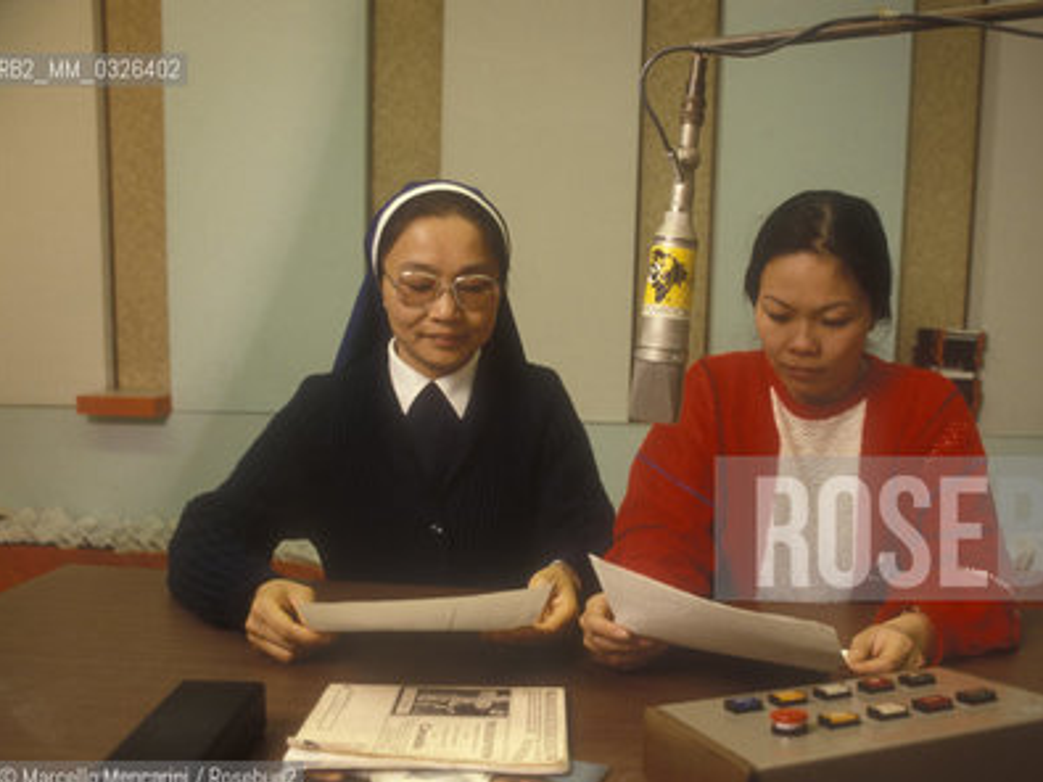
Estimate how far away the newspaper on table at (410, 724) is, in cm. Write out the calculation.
Opposite edges: (288, 738), (570, 741)
Real size across the line of sight ≈ 23.8 cm
Apparent size = √((570 − 288)² + (741 − 738)²) = 282 px
Focal length ≈ 880 px
Depth = focal length × real size ÷ apparent size = 880 × 23.8 ÷ 282 = 74.3 cm
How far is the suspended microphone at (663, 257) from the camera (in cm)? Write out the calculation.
Opposite edges: (675, 50), (661, 422)
Real size across the line of sight ≈ 34.4 cm
Apparent size = √((675 − 661)² + (422 − 50)²) = 372 px
Depth = focal length × real size ÷ apparent size = 880 × 34.4 ÷ 372 = 81.4 cm
